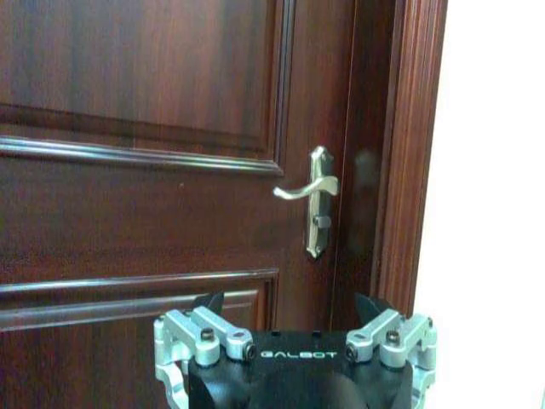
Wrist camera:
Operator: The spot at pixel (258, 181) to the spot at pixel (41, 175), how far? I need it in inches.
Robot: roughly 11.4 in
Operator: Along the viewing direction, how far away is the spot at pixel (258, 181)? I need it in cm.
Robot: Estimated at 45.3 cm.
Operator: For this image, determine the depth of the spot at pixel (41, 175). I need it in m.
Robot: Close to 0.348 m.
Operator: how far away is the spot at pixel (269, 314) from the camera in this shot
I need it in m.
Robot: Roughly 0.488 m from the viewpoint.
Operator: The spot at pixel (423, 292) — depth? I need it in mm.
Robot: Depth: 480 mm.
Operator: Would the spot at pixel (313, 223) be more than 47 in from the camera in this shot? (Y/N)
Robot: N.
